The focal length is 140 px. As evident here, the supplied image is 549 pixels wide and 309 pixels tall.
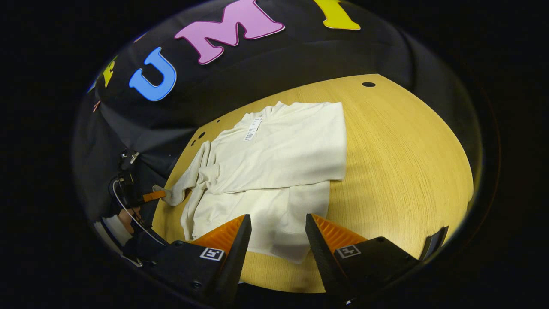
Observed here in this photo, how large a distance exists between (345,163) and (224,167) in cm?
31.8

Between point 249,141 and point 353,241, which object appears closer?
point 353,241

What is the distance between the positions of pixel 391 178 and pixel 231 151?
433 millimetres

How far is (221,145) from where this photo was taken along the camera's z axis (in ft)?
1.594

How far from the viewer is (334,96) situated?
403 mm

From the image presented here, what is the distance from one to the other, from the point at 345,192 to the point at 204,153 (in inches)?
20.53

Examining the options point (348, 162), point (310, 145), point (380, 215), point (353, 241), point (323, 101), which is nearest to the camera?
point (353, 241)

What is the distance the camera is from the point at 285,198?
0.233 m

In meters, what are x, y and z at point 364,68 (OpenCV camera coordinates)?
(0.418, -0.475, 0.402)

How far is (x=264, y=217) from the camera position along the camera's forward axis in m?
0.226

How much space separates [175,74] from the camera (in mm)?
371

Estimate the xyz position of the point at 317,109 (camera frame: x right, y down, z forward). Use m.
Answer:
(0.120, -0.158, 0.359)

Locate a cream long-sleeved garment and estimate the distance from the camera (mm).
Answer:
(274, 163), 285 mm

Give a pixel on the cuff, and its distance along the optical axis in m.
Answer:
(171,196), 0.421 m

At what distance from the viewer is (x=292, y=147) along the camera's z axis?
296mm

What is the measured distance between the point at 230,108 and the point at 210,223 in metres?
0.637

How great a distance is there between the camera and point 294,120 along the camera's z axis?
0.374 m

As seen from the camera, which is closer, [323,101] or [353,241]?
[353,241]

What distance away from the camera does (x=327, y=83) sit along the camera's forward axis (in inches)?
19.46

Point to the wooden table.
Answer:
(408, 163)
